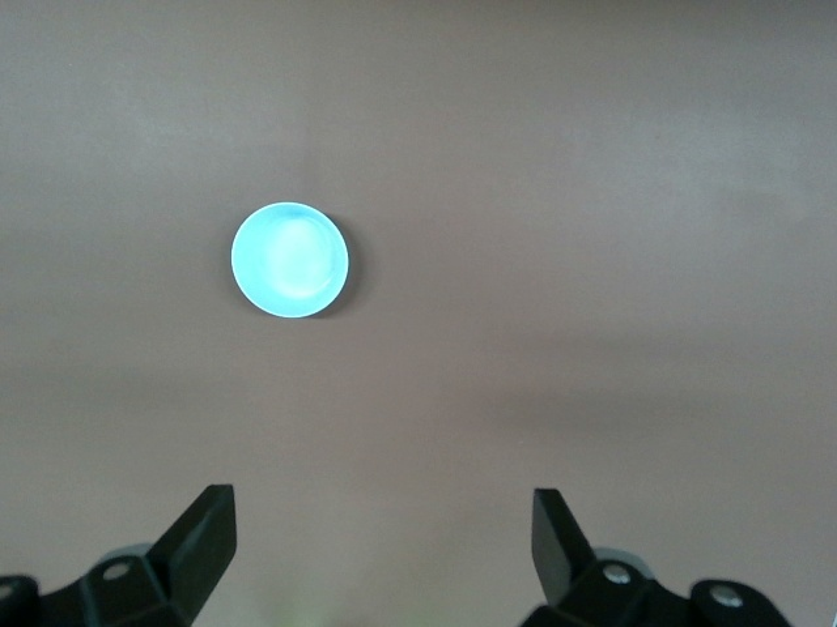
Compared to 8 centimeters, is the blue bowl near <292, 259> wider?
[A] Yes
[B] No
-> A
